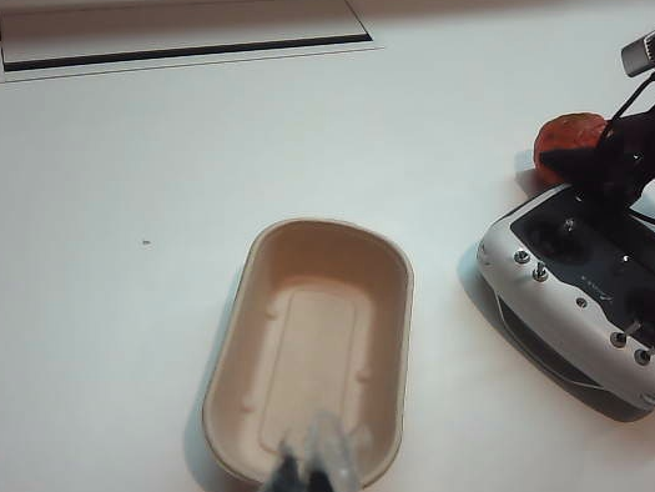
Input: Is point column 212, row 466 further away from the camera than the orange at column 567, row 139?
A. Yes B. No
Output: B
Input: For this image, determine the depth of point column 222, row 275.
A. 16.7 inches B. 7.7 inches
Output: A
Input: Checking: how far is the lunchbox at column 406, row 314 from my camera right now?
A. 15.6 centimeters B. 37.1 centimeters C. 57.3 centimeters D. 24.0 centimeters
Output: B
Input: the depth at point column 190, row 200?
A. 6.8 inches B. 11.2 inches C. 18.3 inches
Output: C
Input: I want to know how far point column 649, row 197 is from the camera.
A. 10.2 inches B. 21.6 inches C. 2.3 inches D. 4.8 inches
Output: B
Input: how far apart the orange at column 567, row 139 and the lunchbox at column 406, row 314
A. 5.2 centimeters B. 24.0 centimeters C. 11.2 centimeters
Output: B
